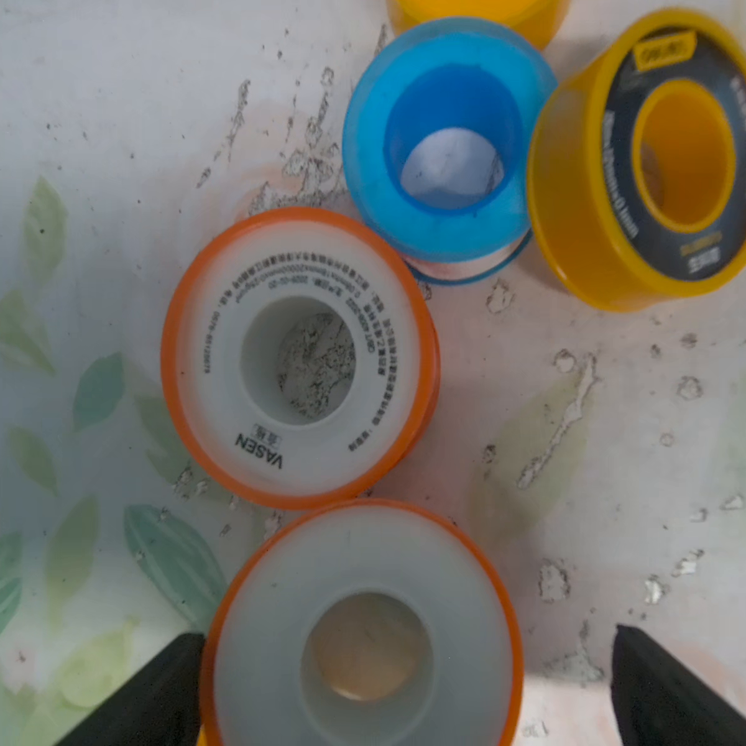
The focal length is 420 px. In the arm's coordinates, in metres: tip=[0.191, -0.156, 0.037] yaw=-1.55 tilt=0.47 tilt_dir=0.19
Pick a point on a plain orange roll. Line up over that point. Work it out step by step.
Plain orange roll: pixel (363, 640)
Spot straight below the gripper: (415, 579)
Offset right in the picture: about -0.016 m
Offset up in the picture: about -0.018 m
Picture right, in the arm's axes = (cos(yaw), sin(yaw)) = (cos(-1.55), sin(-1.55)) = (0.021, -1.000)
Picture up, in the arm's axes = (-sin(yaw), cos(yaw)) = (1.000, 0.021)
Move = offset right * picture right + offset up * picture up = -0.016 * (0.021, -1.000) + (-0.018) * (1.000, 0.021) = (-0.018, 0.016) m
Goal = tip + move = (0.191, -0.156) + (-0.018, 0.016) = (0.173, -0.140) m
Length of the move = sqrt((-0.018)^2 + 0.016^2) = 0.024 m
Lined up to begin with (within 0.02 m)? 0.024 >= 0.02, so no
